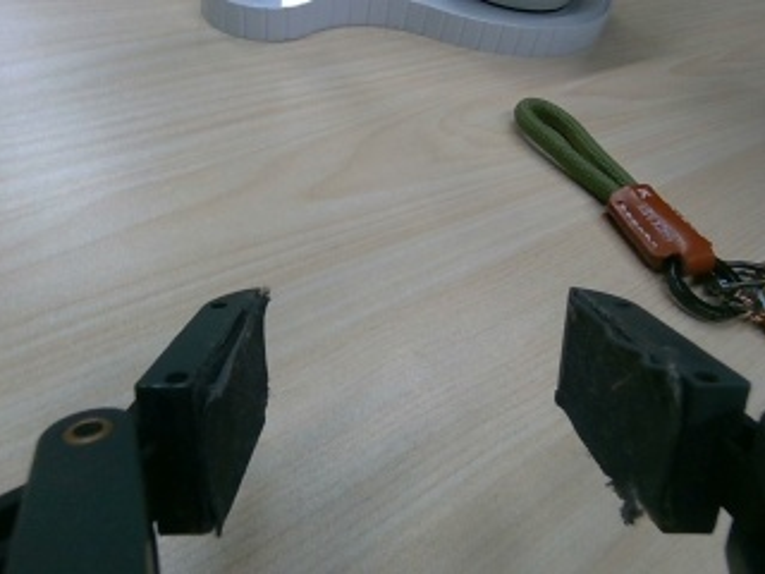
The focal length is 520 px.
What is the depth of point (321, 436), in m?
0.126
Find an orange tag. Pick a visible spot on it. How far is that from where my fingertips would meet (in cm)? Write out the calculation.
Where the fingertips would meet: at (417, 321), depth ≈ 11.4 cm
Orange tag: at (663, 235), depth ≈ 17.8 cm
Ahead = object depth - fingertip depth = 17.8 - 11.4 = 6.4 cm
Right of the fingertips ≈ 9.0 cm
Down from the fingertips ≈ -2.5 cm
Total distance = sqrt(ahead^2 + right^2 + down^2) = sqrt(6.4^2 + 9.0^2 + (-2.5)^2) = 11.3 cm
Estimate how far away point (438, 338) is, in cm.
15.0
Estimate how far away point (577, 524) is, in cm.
12.2
